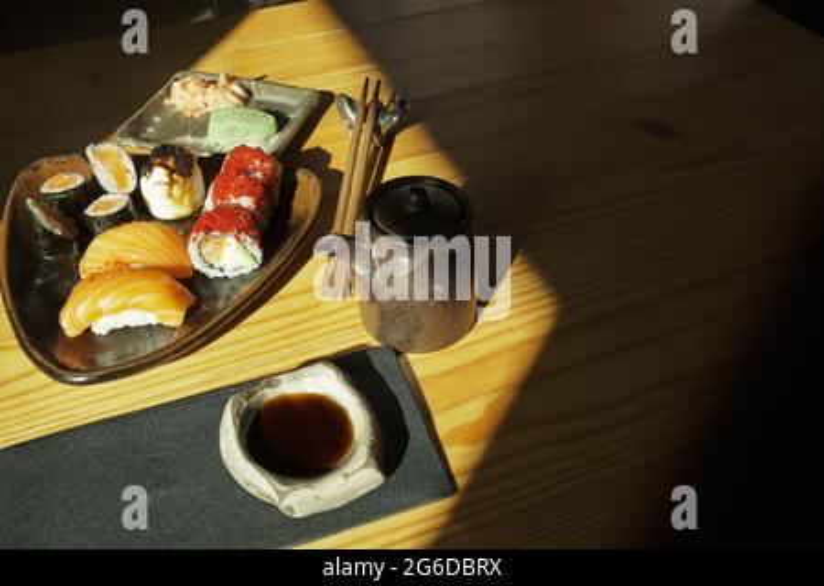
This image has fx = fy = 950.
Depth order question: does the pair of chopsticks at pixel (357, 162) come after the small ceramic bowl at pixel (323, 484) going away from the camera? Yes.
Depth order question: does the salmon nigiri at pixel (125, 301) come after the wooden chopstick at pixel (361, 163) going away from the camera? No.
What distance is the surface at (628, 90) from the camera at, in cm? 76.6 cm.
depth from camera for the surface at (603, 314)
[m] 0.589 m.
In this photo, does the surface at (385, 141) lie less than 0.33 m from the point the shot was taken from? No.
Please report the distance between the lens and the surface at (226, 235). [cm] 58.9 cm.
